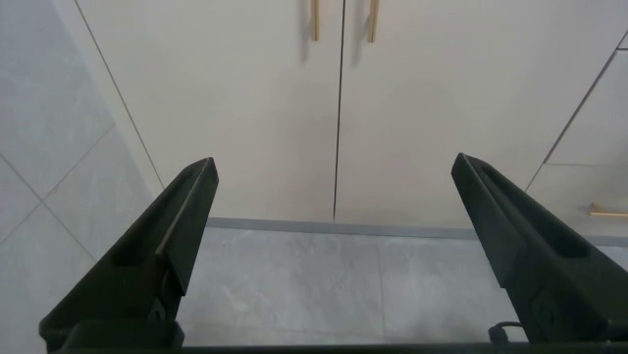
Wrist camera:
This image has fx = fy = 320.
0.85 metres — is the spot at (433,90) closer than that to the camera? Yes
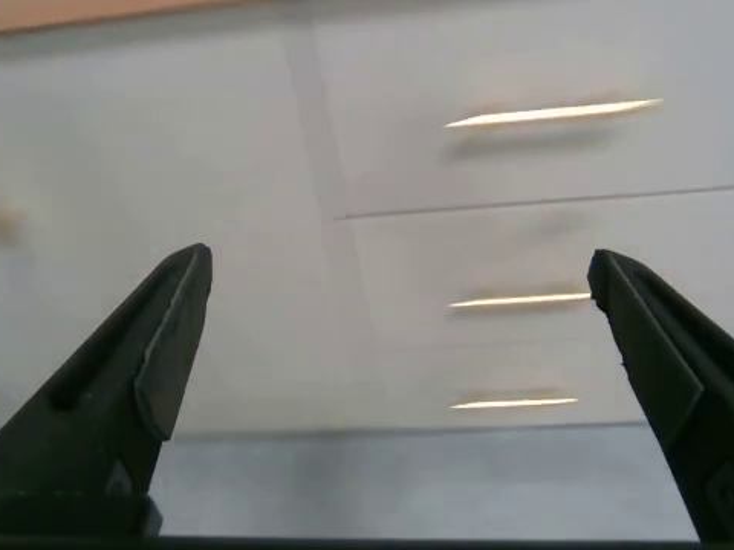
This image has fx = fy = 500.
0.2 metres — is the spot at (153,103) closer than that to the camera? No
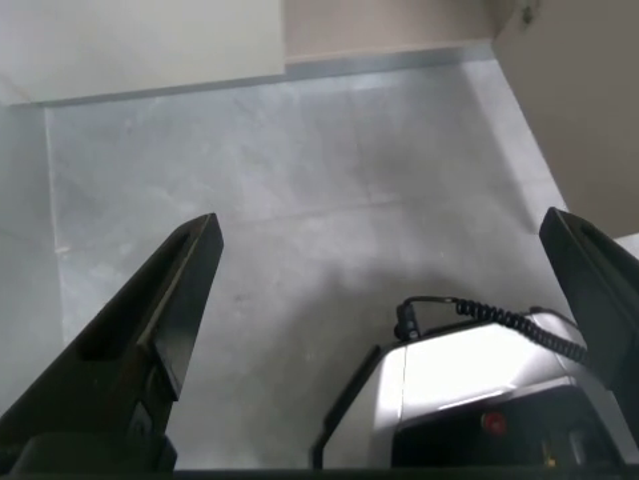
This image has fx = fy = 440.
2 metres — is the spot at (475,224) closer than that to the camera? Yes
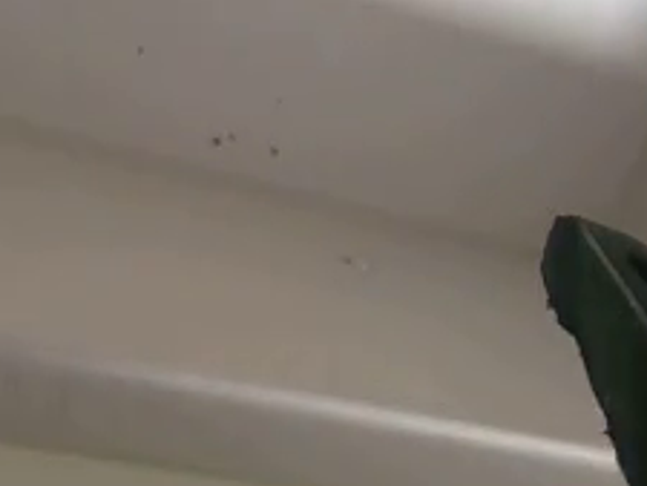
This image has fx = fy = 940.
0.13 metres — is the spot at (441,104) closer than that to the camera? No
